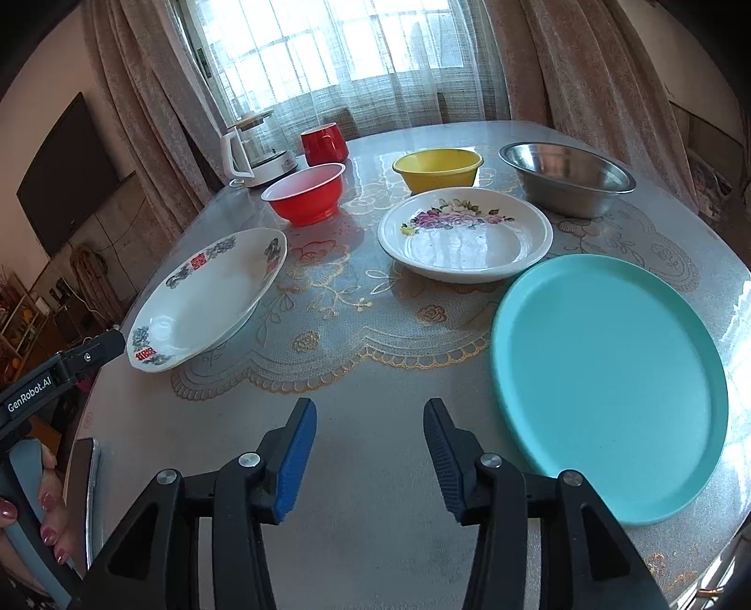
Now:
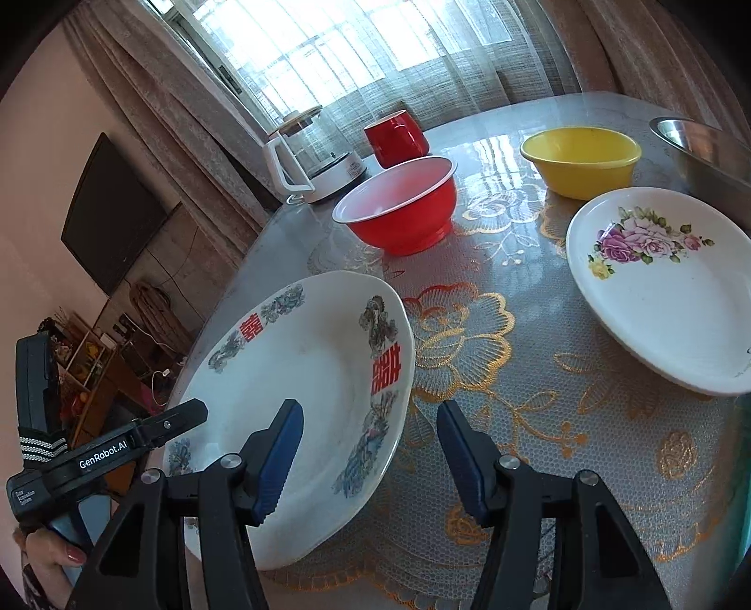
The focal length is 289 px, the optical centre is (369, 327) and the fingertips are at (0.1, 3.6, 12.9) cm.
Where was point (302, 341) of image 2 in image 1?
[230, 269]
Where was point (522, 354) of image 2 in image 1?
[348, 271]
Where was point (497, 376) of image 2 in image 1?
[332, 280]
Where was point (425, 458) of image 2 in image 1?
[287, 316]
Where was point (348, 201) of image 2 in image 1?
[274, 187]
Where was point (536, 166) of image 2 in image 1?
[402, 175]
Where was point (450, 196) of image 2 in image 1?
[336, 189]
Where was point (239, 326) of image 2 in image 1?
[190, 261]
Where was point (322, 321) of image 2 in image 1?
[244, 256]
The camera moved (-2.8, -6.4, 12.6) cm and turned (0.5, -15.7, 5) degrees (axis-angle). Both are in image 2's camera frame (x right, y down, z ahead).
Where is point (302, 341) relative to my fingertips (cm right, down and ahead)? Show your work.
Match in image 1: (230, 269)
Lens distortion: too large to triangulate
Estimated depth ~ 20.5 cm
Right of the camera = (x - centre x) * depth / focal length = (302 - 369) * 20.5 / 289 = -4.8 cm
Down from the camera = (y - centre y) * depth / focal length = (341 - 327) * 20.5 / 289 = 1.0 cm
From the fingertips = (right, down, depth) - fingertips = (-4.8, 1.0, 20.5) - (0.1, 3.6, 12.9) = (-4.9, -2.6, 7.6) cm
Would the fingertips close on that exact spot? no
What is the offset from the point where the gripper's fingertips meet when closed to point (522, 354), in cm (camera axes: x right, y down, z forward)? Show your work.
Match in image 1: (348, 271)
Lens distortion: too large to triangulate
Estimated depth ~ 13.0 cm
Right of the camera ~ 7.7 cm
Down from the camera ~ 1.4 cm
From the fingertips = (right, down, depth) - fingertips = (7.7, 1.4, 13.0) - (0.1, 3.6, 12.9) = (7.6, -2.2, 0.1) cm
Would the fingertips close on that exact spot? no
